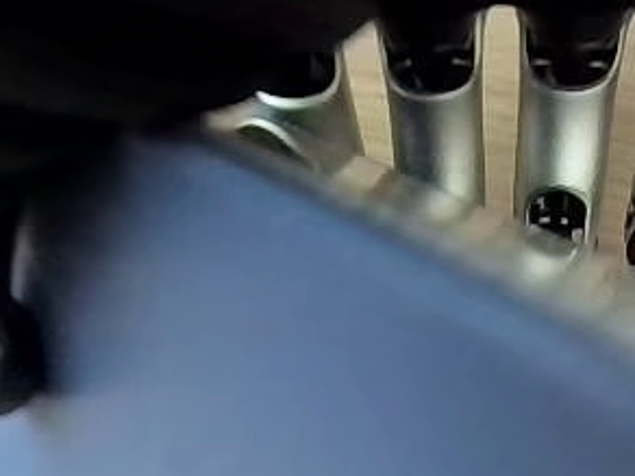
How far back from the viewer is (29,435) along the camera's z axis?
10.4 cm

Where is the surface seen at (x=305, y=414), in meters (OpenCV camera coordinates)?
(-0.001, 0.016, 0.061)

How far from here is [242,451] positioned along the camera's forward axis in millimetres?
72

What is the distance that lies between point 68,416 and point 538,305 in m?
0.078

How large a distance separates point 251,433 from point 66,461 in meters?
0.044

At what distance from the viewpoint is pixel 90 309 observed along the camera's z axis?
0.259 ft

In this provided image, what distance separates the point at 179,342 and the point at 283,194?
2.3 cm

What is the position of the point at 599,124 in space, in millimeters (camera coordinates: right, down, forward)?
(49, -20, 117)

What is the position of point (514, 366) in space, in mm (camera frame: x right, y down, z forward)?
(13, 8, 42)

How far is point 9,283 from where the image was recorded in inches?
3.15

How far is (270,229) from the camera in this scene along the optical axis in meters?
0.058

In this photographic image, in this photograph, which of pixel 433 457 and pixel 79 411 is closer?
pixel 433 457

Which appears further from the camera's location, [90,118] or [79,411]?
[79,411]

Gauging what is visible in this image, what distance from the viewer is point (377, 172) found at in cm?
9.9

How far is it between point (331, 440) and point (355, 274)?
0.056ft

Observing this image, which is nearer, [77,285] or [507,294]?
[507,294]

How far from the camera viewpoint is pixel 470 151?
0.399 feet

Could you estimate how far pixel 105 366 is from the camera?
0.279ft

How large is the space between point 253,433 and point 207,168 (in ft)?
0.087

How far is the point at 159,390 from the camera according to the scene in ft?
0.267
